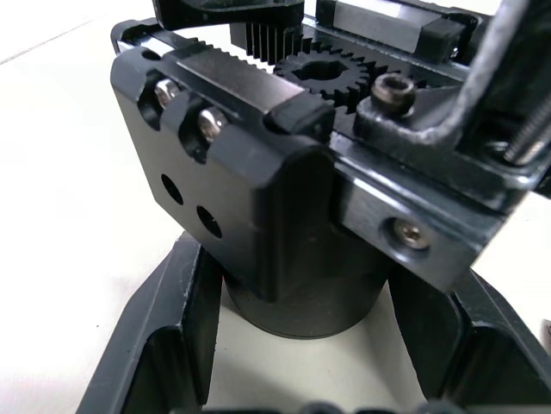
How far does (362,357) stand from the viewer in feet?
0.295

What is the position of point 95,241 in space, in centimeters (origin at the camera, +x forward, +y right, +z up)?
(11.3, -6.0, -1.1)

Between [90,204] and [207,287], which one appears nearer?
[207,287]

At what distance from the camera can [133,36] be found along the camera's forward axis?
6.7 centimetres

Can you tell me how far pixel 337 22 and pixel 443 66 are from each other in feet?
0.077

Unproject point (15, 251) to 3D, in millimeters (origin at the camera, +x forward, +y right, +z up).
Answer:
(111, -85, -14)

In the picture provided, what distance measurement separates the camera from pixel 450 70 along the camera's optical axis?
6.4cm

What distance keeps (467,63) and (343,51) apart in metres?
0.025

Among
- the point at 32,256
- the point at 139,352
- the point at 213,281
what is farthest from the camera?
the point at 32,256

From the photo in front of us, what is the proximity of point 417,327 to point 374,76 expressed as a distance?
0.053 m

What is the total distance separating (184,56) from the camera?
5.9 centimetres

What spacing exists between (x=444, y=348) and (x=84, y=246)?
0.107 m

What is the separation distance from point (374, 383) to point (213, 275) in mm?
50

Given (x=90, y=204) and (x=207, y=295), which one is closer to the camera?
(x=207, y=295)

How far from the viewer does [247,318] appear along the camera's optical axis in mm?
95

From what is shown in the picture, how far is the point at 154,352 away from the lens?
57mm

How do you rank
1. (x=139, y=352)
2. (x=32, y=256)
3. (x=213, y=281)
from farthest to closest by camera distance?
(x=32, y=256), (x=213, y=281), (x=139, y=352)

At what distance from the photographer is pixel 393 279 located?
3.26 inches

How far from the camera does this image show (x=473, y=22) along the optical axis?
0.064m

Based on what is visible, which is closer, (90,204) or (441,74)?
(441,74)

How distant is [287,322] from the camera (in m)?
0.082

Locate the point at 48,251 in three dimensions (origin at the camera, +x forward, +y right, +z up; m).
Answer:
(0.111, -0.074, -0.014)

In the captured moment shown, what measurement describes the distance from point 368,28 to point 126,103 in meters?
0.049
